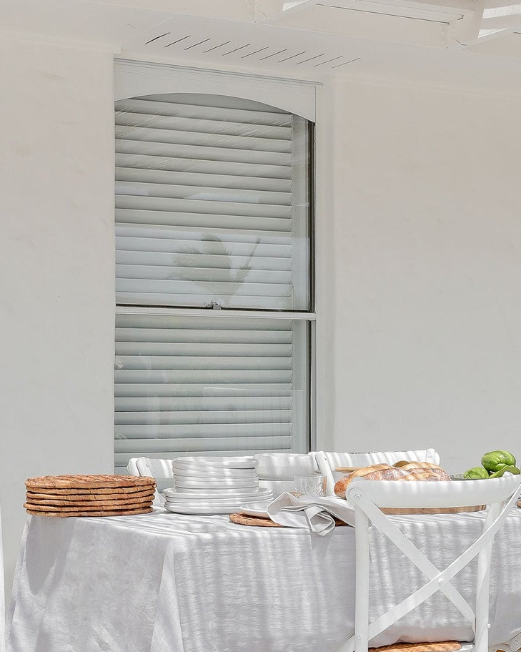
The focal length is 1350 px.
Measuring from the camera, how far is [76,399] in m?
5.24

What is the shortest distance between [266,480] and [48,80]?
5.92 ft

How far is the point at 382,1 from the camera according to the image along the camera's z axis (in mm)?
5078

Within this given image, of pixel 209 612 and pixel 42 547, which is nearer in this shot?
pixel 209 612

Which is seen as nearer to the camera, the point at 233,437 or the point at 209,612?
the point at 209,612

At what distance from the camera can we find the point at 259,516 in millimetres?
3458

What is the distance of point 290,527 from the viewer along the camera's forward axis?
3.30 m

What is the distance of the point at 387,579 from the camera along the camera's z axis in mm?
3334

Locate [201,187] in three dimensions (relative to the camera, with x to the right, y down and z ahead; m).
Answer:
(-0.24, -0.57, 5.64)

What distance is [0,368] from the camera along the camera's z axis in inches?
202

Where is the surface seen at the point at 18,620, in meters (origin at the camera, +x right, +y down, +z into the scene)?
(-0.66, 0.80, 3.69)

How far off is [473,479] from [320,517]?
0.58 metres

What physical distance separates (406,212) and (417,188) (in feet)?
0.40

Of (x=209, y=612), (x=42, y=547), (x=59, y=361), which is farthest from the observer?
(x=59, y=361)

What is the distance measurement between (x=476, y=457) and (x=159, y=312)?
62.2 inches

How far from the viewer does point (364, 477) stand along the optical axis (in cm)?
350

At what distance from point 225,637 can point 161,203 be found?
2737 millimetres

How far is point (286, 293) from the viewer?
5812mm

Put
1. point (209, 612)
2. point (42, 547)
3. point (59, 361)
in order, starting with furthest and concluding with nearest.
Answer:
point (59, 361) > point (42, 547) > point (209, 612)

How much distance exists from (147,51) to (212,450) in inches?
64.3

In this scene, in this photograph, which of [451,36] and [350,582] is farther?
[451,36]

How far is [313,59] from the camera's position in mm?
5496

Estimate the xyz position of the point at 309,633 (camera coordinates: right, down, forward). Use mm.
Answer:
(118, 748, 3245)
